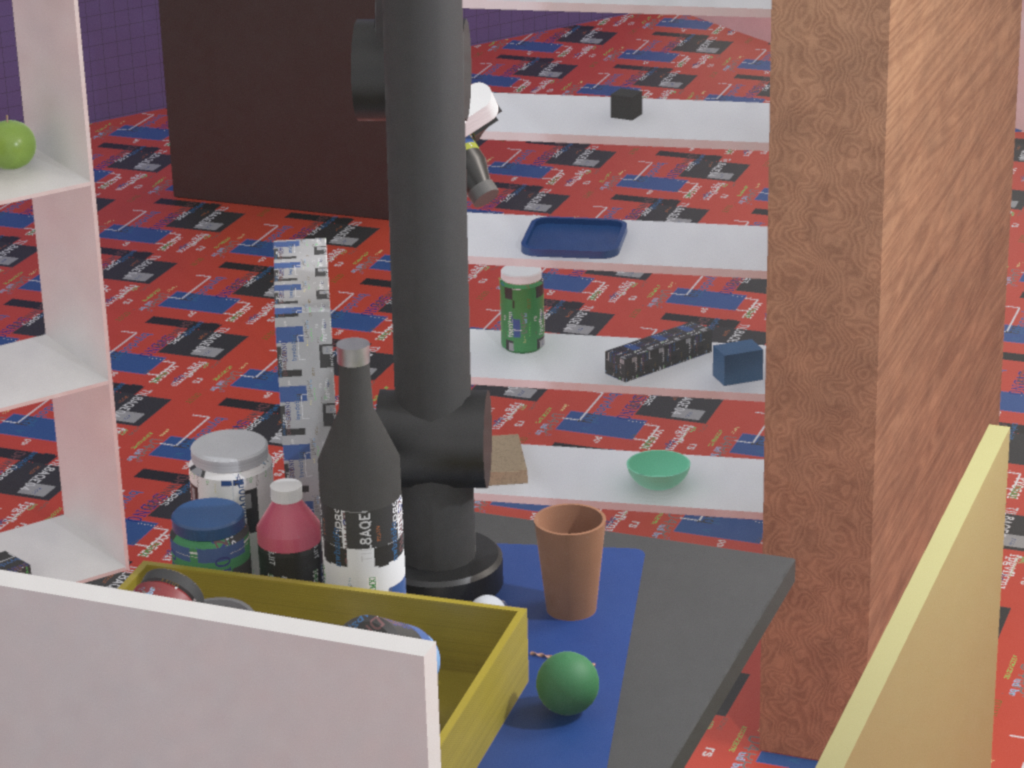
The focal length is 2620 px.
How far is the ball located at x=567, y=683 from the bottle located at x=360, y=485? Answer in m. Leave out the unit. 0.26
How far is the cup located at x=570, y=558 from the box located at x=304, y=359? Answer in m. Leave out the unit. 0.32
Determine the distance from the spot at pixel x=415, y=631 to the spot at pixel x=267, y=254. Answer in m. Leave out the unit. 2.99
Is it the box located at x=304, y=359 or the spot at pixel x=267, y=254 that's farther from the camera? spot at pixel x=267, y=254
